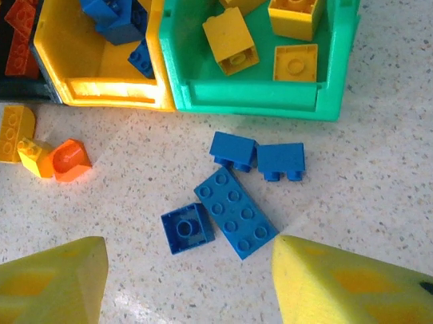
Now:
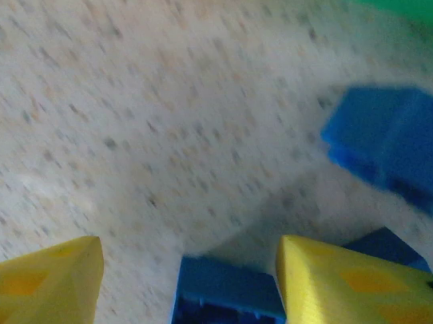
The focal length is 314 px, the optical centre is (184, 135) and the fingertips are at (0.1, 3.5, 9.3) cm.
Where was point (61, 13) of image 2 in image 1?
[131, 138]
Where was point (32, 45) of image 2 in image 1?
[123, 150]
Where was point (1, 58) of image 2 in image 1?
[114, 157]
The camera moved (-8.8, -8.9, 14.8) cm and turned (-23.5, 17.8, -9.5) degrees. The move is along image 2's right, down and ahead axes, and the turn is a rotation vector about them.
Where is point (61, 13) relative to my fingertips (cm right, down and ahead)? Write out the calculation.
In image 1: (131, 138)
Lens distortion: small
With the camera's turn undone = (131, 138) rotated by (23.5, -17.8, 9.5) degrees = (22, -27)
Shift in y = -27 - 13 = -40 px
Pixels from centre = -27 - 135 = -162 px
Depth = (focal length * move down - pixels from centre * move ahead) / shift = (314 * (-8.9) - (-162) * 14.8) / (-40) = (-2794.6 - (-2397.6)) / (-40) = -397 / (-40) = 9.9 cm
Right of the camera = (x - centre x) * depth / focal length = (61 - 184) * 9.9 / 314 = -3.9 cm
Down from the camera = (y - centre y) * depth / focal length = (13 - 135) * 9.9 / 314 = -3.8 cm
Offset = (right, down, depth) - fingertips = (-3.9, -3.8, 9.9) - (0.1, 3.5, 9.3) = (-4.0, -7.3, 0.6) cm
If I closed now, would that point be between the fingertips? no
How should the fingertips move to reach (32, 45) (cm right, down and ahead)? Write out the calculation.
In image 1: (123, 150)
Lens distortion: small
With the camera's turn undone = (123, 150) rotated by (23.5, -17.8, 9.5) degrees = (10, -14)
Shift in y = -14 - 45 = -59 px
Pixels from centre = -14 - 135 = -149 px
Depth = (focal length * move down - pixels from centre * move ahead) / shift = (314 * (-8.9) - (-149) * 14.8) / (-59) = (-2794.6 - (-2205.2)) / (-59) = -589.4 / (-59) = 10.0 cm
Right of the camera = (x - centre x) * depth / focal length = (32 - 184) * 10.0 / 314 = -4.8 cm
Down from the camera = (y - centre y) * depth / focal length = (45 - 135) * 10.0 / 314 = -2.9 cm
Offset = (right, down, depth) - fingertips = (-4.8, -2.9, 10.0) - (0.1, 3.5, 9.3) = (-4.9, -6.4, 0.7) cm
If I closed now, would that point be between the fingertips? no
